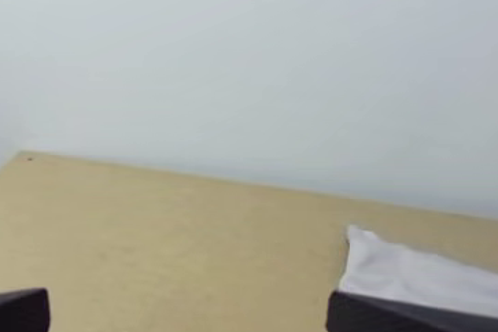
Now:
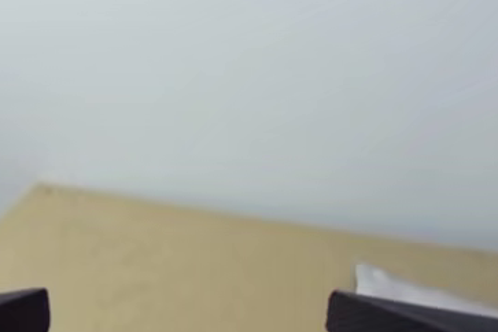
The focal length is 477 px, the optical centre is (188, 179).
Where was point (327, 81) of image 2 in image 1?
[313, 43]
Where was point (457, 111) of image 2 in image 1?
[445, 75]
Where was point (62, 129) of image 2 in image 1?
[44, 96]
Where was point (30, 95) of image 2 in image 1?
[12, 62]
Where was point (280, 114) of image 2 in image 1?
[266, 77]
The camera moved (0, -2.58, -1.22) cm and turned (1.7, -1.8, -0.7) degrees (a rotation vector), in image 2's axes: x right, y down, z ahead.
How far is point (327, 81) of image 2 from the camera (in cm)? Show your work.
Match in image 1: (313, 43)
Lens distortion: too large to triangulate
Depth by eye ≈ 54.6 cm
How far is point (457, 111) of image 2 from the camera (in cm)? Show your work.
Match in image 1: (445, 75)
Lens distortion: too large to triangulate
Depth by eye ≈ 54.1 cm
